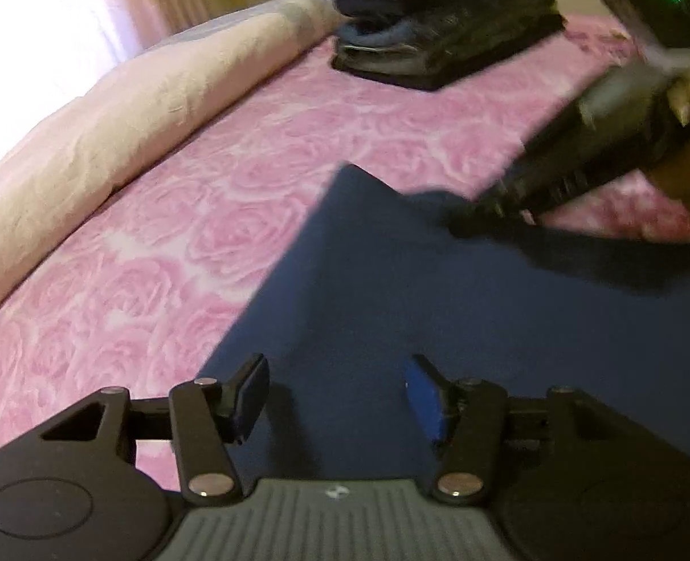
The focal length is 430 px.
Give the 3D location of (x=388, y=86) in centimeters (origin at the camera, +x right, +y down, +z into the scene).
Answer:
(6.3, -27.7, 56.3)

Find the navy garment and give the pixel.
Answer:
[544,340]

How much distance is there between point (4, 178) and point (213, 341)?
24.74 inches

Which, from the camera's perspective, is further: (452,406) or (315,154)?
(315,154)

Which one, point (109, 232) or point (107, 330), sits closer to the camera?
point (107, 330)

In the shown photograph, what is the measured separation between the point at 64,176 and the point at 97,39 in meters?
1.403

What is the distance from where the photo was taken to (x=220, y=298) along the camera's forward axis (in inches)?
12.93

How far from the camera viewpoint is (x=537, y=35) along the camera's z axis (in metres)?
0.542

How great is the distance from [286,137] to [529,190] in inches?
15.48

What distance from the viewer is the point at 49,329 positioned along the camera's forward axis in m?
0.378

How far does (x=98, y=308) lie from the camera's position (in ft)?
1.234

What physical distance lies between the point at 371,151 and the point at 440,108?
0.365 ft

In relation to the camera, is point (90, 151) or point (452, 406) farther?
point (90, 151)

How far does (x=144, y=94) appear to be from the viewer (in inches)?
23.97

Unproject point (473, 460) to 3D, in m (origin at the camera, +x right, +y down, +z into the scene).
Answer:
(0.023, 0.032, 0.068)

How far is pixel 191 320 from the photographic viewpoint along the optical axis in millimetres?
320

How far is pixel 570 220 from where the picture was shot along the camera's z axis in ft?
0.898

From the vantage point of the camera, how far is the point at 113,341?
0.333m
